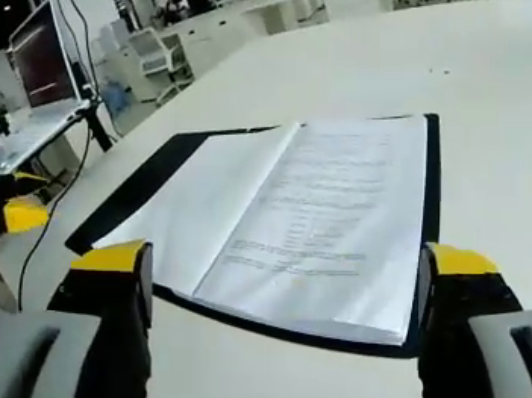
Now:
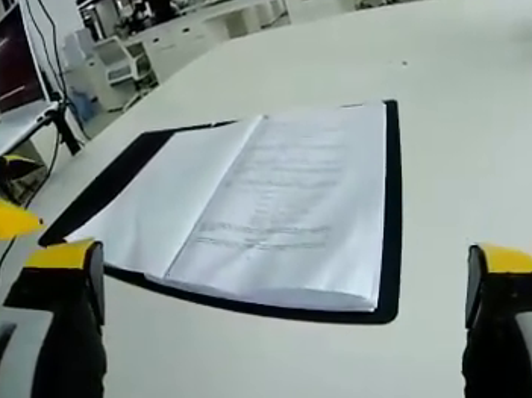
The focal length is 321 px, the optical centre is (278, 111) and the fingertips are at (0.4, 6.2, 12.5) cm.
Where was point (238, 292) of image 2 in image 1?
[268, 318]
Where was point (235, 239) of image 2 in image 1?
[267, 261]
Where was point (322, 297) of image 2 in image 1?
[353, 329]
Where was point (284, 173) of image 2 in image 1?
[319, 191]
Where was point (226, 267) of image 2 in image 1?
[257, 289]
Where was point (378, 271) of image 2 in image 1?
[409, 305]
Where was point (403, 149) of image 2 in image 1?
[443, 169]
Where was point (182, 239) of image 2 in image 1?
[213, 256]
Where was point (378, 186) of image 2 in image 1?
[415, 212]
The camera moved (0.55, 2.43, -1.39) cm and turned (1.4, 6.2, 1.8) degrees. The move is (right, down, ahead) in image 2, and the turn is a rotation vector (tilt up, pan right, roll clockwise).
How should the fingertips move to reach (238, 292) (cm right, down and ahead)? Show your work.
Same point in image 1: (268, 318)
Lens distortion: too large to triangulate
Estimated depth ≈ 21.7 cm
Right of the camera ≈ -3.1 cm
Down from the camera ≈ 14.0 cm
From the fingertips = (right, down, depth) − fingertips = (-3.1, 14.0, 21.7) − (0.4, 6.2, 12.5) = (-3.5, 7.8, 9.2) cm
Would closing now pinch that exact spot? no
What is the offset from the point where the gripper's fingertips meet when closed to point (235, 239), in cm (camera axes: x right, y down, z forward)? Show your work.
Same point in image 1: (267, 261)
Lens distortion: too large to triangulate
Estimated depth ≈ 27.2 cm
Right of the camera ≈ -3.9 cm
Down from the camera ≈ 11.6 cm
From the fingertips = (right, down, depth) − fingertips = (-3.9, 11.6, 27.2) − (0.4, 6.2, 12.5) = (-4.3, 5.4, 14.7) cm
Would closing now pinch that exact spot? no
